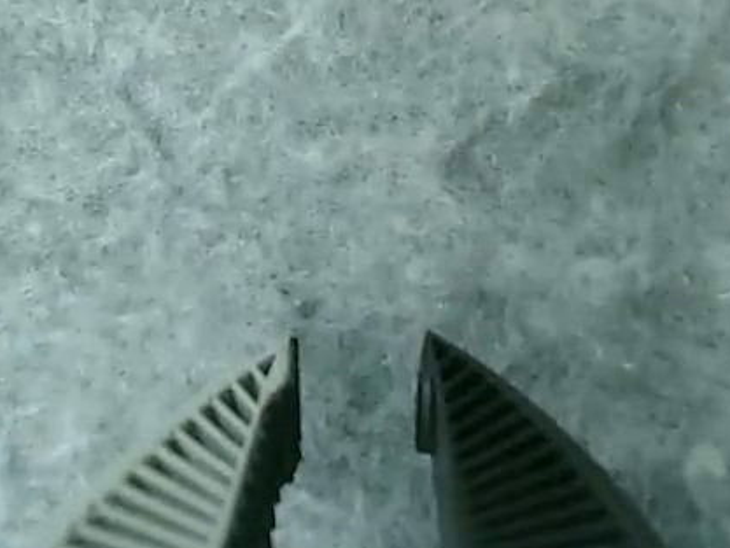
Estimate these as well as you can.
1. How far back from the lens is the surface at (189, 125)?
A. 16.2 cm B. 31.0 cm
A. 16.2 cm
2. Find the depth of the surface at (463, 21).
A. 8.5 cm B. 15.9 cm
B. 15.9 cm
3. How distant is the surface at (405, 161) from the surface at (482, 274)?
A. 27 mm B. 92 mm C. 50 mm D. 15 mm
A. 27 mm
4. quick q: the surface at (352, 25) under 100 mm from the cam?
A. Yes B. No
B. No
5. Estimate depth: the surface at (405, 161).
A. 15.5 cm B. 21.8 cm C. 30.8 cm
A. 15.5 cm
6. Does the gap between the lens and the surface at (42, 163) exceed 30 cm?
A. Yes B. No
B. No
